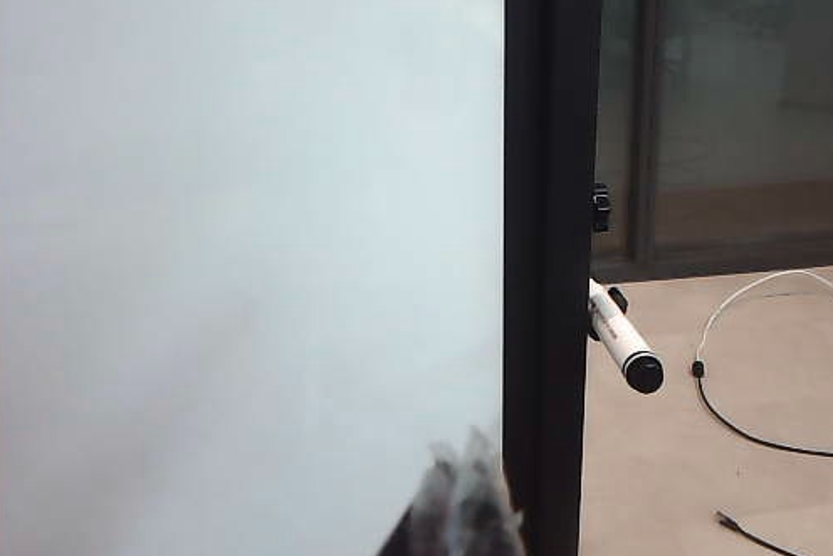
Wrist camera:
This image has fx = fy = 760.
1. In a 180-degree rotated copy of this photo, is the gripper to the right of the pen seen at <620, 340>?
yes
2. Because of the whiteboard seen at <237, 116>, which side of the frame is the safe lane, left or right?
right
